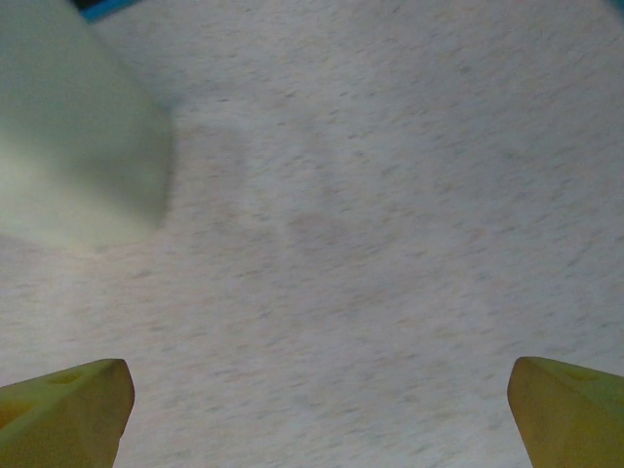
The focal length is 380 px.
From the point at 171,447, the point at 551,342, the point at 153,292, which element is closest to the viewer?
the point at 551,342

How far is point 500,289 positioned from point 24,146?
27.2 centimetres

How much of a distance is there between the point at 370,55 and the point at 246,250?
187 millimetres

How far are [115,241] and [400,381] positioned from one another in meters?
0.229

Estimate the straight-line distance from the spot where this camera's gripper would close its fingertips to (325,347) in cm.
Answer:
15.8

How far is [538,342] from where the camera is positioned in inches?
8.79

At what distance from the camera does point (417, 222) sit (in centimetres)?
25.9

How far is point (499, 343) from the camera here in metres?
0.227

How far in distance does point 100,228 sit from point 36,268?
0.095 m

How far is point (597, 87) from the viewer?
26.4cm

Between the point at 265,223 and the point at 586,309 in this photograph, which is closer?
the point at 586,309

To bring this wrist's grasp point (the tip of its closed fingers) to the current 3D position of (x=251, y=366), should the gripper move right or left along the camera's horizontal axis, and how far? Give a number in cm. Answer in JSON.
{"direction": "left", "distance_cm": 4.3}

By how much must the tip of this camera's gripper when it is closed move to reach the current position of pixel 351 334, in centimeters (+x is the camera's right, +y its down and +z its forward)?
(2.3, 2.8, 15.3)

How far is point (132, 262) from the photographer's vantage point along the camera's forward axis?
293 mm

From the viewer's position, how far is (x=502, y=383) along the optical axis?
0.724 feet

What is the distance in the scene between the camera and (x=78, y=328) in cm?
28.5

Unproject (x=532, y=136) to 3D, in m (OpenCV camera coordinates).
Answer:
(0.152, -0.071, 0.262)

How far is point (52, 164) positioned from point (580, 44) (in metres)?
0.357

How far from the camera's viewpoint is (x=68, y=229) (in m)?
0.263

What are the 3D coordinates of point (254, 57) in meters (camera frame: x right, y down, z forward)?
(-0.051, -0.159, 0.333)

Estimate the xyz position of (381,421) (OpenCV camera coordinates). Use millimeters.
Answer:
(41, 110, 227)

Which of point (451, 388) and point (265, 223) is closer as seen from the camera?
point (451, 388)

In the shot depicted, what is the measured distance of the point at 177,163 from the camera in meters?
0.314

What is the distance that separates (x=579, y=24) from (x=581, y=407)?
321 mm

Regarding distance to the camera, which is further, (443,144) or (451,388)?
(443,144)

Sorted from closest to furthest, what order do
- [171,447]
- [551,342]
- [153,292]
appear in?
[551,342], [171,447], [153,292]

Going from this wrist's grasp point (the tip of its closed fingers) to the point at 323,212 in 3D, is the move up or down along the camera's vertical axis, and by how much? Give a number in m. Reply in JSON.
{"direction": "up", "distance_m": 0.053}
